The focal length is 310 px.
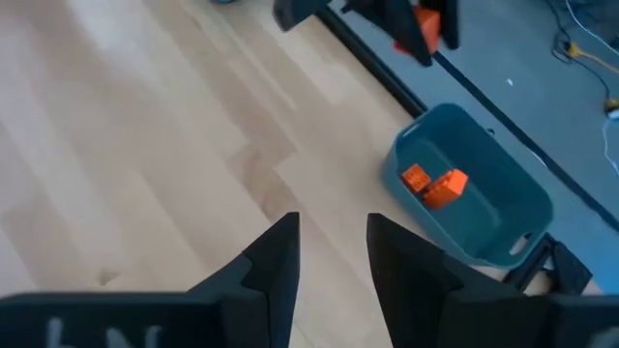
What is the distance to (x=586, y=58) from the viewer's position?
6.597ft

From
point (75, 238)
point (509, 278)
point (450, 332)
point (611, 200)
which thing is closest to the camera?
point (450, 332)

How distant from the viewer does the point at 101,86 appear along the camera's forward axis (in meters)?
0.43

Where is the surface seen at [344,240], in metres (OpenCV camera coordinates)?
(0.050, 0.086, 0.413)

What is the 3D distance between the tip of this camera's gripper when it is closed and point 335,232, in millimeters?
311

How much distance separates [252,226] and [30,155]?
28.0cm

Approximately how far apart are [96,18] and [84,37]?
0.04 m

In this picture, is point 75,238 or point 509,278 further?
point 509,278

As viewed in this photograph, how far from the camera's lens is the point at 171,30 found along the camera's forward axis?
48.4 cm

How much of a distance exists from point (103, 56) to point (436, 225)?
0.51 m

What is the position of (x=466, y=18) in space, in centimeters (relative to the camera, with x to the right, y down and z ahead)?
(98.0, -95.2, 190.1)

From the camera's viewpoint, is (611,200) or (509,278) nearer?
(509,278)

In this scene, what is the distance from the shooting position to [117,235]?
1.180ft

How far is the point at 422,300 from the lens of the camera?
0.07 meters

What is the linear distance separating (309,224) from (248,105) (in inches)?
7.67

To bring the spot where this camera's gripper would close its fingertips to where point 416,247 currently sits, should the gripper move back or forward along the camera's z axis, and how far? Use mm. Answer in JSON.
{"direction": "back", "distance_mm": 31}

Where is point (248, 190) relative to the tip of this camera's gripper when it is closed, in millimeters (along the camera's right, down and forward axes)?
(-87, 3, 302)

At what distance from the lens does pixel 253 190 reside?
16.28 inches

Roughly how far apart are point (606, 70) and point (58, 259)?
2.87 meters

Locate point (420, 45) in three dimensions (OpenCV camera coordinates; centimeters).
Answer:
(8.4, -9.5, 23.0)

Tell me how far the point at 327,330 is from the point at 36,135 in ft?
1.40

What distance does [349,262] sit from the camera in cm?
40.2

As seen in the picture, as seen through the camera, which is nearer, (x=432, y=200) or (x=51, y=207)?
(x=51, y=207)

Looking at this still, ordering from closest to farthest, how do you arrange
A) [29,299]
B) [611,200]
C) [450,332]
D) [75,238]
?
[29,299]
[450,332]
[75,238]
[611,200]

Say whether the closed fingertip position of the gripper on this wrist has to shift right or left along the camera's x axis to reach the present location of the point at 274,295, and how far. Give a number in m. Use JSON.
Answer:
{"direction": "left", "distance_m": 0.017}

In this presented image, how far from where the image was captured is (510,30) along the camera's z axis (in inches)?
76.82

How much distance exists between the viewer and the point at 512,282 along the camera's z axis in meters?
0.42
